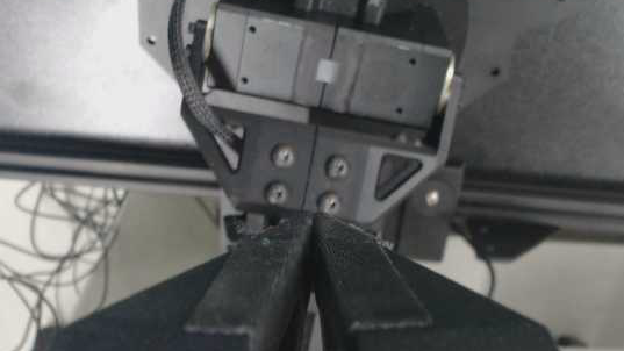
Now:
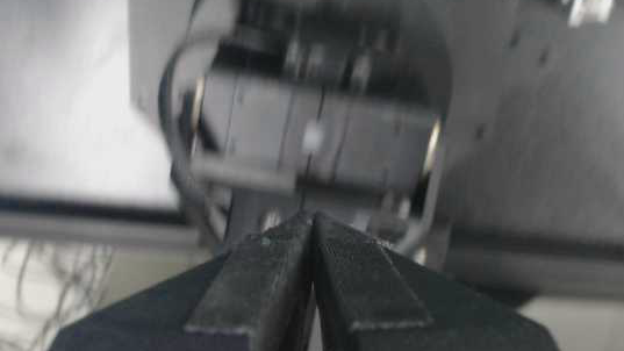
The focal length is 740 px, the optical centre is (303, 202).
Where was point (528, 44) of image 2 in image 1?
out of view
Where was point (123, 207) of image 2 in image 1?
[134, 148]
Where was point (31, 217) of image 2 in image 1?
[43, 158]
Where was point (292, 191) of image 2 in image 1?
[305, 124]
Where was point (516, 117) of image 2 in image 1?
[533, 56]
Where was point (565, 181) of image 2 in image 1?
[581, 122]
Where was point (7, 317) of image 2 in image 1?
[22, 258]
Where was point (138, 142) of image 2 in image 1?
[149, 82]
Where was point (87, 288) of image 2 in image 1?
[99, 230]
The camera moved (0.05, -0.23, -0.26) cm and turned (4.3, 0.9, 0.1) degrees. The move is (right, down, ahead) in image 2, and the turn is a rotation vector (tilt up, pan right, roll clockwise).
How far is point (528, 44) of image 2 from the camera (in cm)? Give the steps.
Same point in image 1: out of view, so can't triangulate
Depth by eye ≈ 41.6 cm
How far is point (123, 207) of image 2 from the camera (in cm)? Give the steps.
Same point in image 1: (134, 148)
Lens distortion: small
Without the rotation = (134, 148) rotated by (-4.3, -0.9, -0.1) degrees = (122, 204)
Parallax in y = 204 − 207 = -3 px, too small to triangulate
Depth by eye ≈ 46.3 cm
